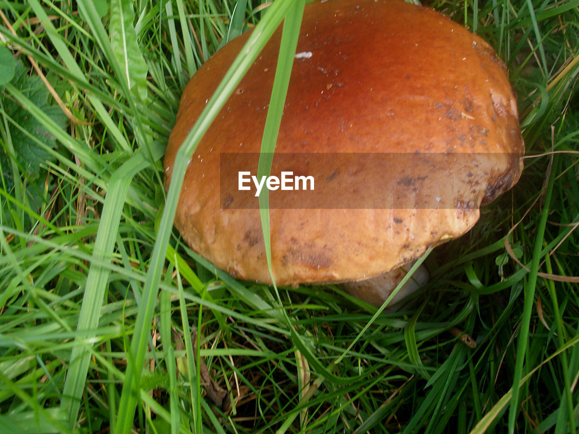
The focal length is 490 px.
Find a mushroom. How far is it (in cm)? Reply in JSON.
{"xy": [356, 142], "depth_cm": 17.0}
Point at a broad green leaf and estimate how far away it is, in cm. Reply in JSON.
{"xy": [125, 30], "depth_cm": 21.8}
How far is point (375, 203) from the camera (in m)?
0.166
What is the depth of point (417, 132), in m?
0.169
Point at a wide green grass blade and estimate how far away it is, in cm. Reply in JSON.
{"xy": [100, 277], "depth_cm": 18.9}
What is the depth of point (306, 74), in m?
0.190
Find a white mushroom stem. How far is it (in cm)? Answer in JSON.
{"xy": [388, 286], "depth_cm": 23.4}
